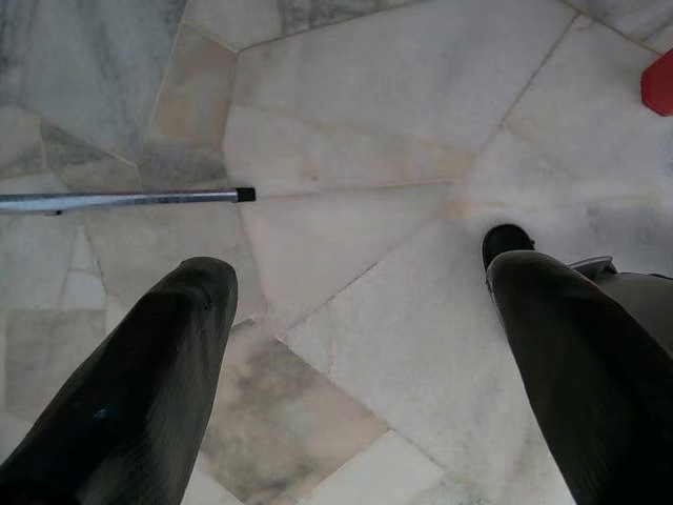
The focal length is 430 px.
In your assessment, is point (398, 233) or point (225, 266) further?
point (398, 233)

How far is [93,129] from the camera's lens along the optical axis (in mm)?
765

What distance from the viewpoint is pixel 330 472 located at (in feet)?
2.352

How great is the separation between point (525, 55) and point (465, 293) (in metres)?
0.340

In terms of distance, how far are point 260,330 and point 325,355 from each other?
11.9 centimetres

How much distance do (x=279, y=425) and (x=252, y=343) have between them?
0.491ft

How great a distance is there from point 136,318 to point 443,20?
0.648m

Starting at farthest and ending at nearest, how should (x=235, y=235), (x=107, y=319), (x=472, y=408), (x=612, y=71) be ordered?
(x=107, y=319) → (x=235, y=235) → (x=472, y=408) → (x=612, y=71)

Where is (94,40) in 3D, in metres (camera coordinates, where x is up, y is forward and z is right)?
(0.371, 0.742, -0.431)

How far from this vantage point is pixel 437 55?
1.975 ft

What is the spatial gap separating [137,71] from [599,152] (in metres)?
0.737

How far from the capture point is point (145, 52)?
716 mm

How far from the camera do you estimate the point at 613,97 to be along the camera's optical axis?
22.01 inches

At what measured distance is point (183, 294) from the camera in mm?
78

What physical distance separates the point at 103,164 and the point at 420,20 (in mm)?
592

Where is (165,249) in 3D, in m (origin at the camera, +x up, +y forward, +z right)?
(0.004, 0.751, -0.308)

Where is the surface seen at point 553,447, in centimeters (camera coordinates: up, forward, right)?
(-3.5, 7.6, 3.9)

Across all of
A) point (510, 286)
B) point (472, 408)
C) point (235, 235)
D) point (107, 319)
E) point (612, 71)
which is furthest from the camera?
point (107, 319)

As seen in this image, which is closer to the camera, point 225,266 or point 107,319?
point 225,266

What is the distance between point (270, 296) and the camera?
708 mm

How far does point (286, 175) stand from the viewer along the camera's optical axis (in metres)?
0.678

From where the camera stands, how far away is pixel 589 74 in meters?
0.562
